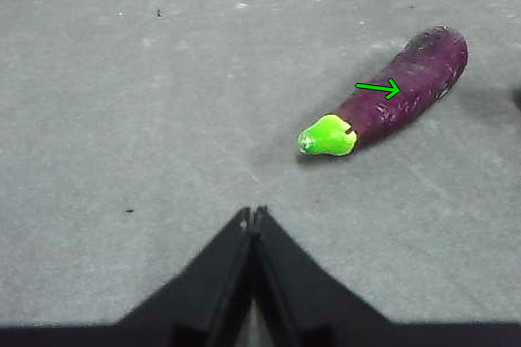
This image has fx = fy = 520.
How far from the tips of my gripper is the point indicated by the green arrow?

approximately 20.7 centimetres

